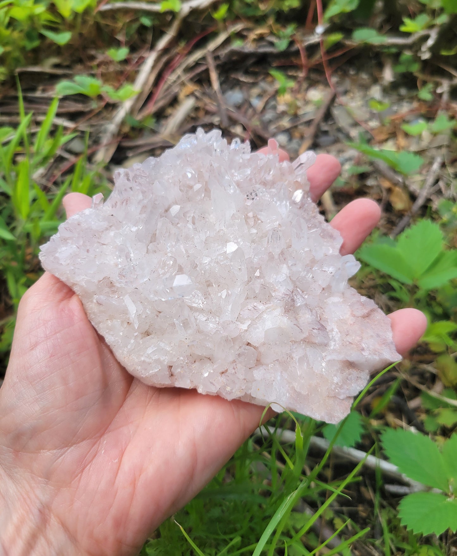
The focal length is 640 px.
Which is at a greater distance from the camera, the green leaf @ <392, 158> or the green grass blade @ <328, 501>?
green leaf
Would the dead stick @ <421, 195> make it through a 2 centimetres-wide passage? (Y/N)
Y
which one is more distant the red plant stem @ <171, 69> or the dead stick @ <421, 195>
red plant stem
